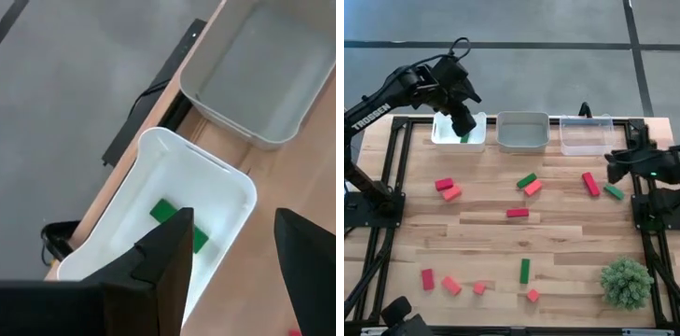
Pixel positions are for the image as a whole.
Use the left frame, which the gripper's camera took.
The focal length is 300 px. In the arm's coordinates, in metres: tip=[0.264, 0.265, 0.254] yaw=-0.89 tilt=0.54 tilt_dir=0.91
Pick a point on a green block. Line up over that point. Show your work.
Green block: at (163, 211)
Going straight down, the gripper lands at: (251, 224)
Offset right in the picture ≈ -0.105 m
Offset up in the picture ≈ 0.016 m
Picture right, in the arm's axes = (cos(yaw), sin(yaw)) = (cos(-0.89), sin(-0.89)) = (0.629, -0.777)
Picture up, in the arm's axes = (-sin(yaw), cos(yaw)) = (0.777, 0.629)
Move = offset right · picture right + offset up · picture up = -0.105 · (0.629, -0.777) + 0.016 · (0.777, 0.629) = (-0.054, 0.092) m
Target = tip + move = (0.264, 0.265) + (-0.054, 0.092) = (0.210, 0.357) m
Distance to move = √((-0.054)² + 0.092²) = 0.107 m
Lined up already (within 0.02 m)? 0.107 ≥ 0.02, so no
